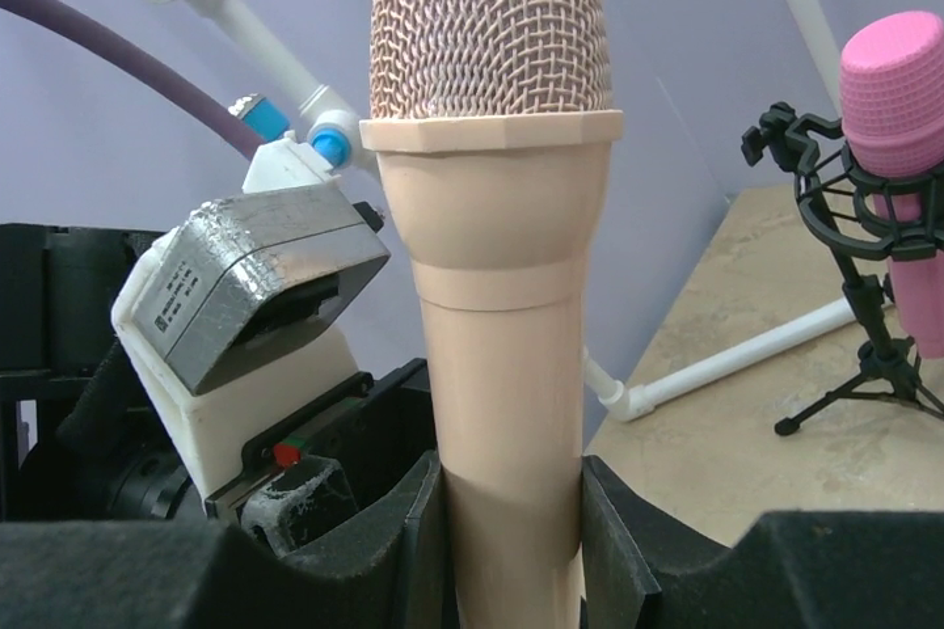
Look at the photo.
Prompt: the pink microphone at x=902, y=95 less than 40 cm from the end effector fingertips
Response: yes

